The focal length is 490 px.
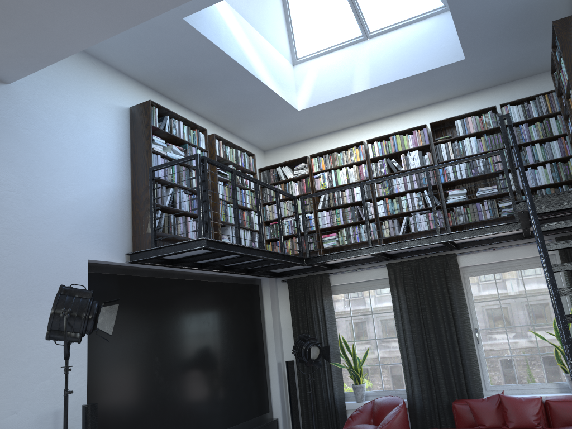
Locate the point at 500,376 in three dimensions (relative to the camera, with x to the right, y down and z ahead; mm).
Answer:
(2663, 2259, 6138)

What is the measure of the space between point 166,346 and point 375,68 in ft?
13.9

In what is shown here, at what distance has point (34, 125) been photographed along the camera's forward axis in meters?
4.27

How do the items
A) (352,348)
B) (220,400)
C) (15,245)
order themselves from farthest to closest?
(352,348)
(220,400)
(15,245)

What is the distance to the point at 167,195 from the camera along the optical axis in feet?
15.9

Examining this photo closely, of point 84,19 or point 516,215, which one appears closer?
point 84,19

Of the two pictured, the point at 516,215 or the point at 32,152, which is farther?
the point at 516,215

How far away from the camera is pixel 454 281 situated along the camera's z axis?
250 inches

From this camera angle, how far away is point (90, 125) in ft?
15.9

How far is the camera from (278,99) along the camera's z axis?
253 inches

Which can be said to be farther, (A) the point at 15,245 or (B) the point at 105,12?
(A) the point at 15,245

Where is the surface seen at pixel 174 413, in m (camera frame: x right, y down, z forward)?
(-1.18, 2.30, 5.21)

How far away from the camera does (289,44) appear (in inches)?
265

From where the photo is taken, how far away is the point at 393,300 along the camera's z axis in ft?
22.0

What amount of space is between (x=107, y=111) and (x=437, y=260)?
4426mm

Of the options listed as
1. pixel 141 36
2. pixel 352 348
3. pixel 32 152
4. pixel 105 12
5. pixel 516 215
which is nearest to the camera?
pixel 105 12

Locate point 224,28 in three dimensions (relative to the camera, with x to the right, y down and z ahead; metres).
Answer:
(-0.67, -1.80, 5.35)

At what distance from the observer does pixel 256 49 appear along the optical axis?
6.00 m

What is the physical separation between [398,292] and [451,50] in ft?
10.4

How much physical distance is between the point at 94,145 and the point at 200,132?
1.62 m

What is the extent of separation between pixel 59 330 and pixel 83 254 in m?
1.19

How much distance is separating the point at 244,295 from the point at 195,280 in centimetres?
114

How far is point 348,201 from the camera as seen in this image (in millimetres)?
7088
